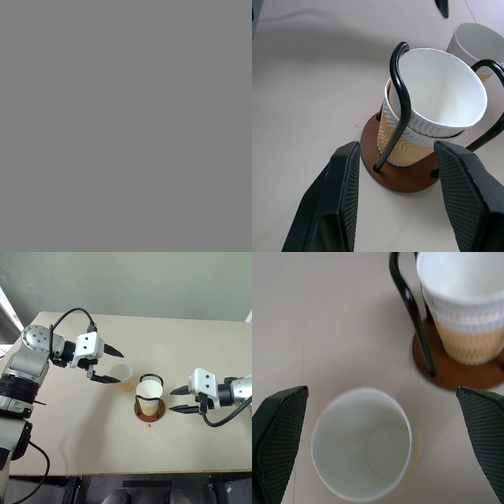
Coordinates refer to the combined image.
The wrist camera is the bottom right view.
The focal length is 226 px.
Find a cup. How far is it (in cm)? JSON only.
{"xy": [361, 444], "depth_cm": 21.9}
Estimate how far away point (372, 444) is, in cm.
22.7
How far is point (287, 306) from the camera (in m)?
0.359
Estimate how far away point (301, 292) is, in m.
0.356
